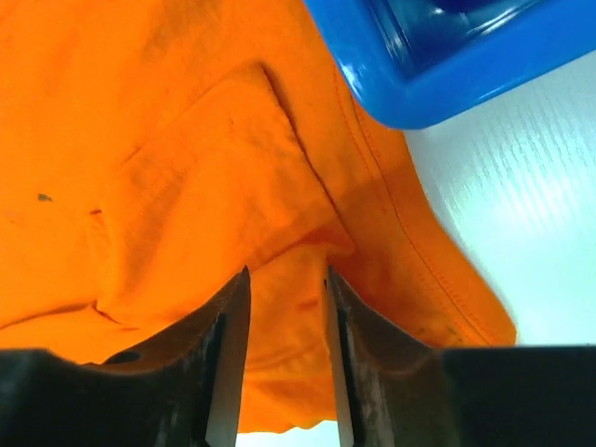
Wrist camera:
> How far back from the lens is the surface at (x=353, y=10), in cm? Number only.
7.9
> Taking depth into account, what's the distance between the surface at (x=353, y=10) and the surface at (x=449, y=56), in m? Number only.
0.022
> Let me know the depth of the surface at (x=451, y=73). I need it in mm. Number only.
79
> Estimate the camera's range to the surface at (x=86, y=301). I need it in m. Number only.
0.266
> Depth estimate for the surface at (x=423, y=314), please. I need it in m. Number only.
0.183
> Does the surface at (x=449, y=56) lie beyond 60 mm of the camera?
Yep
